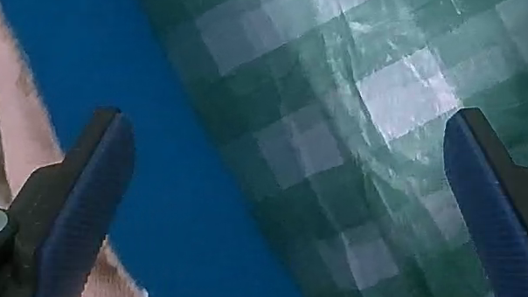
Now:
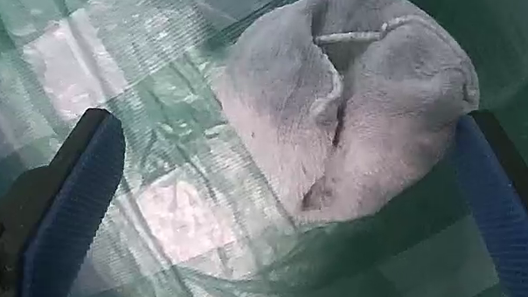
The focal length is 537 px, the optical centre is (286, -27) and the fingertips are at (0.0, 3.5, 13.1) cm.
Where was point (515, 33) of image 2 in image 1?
out of view
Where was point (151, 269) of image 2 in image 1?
[326, 16]
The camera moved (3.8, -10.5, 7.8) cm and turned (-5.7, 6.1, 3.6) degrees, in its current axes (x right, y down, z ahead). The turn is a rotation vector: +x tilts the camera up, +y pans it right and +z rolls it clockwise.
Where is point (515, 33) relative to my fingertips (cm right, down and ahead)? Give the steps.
Same point in image 1: out of view, so can't triangulate
Depth by eye ~ 14.6 cm
Right of the camera ~ 6.7 cm
Down from the camera ~ 1.8 cm
Offset = (right, down, depth) - fingertips = (6.7, 1.8, 14.6) - (0.0, 3.5, 13.1) = (6.7, -1.7, 1.5) cm
If I closed now, would that point be between the fingertips? no
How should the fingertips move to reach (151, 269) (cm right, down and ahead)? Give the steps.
Same point in image 1: (326, 16)
Lens distortion: too large to triangulate
Depth by eye ~ 16.0 cm
Right of the camera ~ -4.6 cm
Down from the camera ~ 10.2 cm
Offset = (right, down, depth) - fingertips = (-4.6, 10.2, 16.0) - (0.0, 3.5, 13.1) = (-4.6, 6.7, 2.9) cm
If I closed now, would that point be between the fingertips? no
